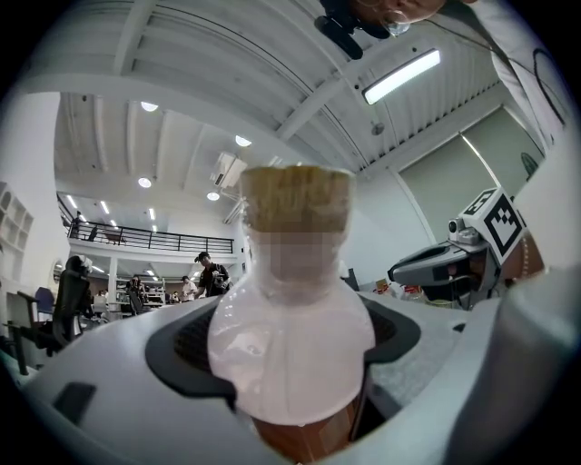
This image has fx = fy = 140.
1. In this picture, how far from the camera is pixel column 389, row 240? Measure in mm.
approx. 2281 mm
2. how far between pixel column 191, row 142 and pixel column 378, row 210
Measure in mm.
approx. 6231 mm
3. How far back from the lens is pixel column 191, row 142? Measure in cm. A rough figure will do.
approx. 384 cm
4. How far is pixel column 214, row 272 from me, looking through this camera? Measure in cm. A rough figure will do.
approx. 200 cm
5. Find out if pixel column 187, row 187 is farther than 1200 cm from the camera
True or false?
false
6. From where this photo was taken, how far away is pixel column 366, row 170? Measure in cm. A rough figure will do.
approx. 260 cm
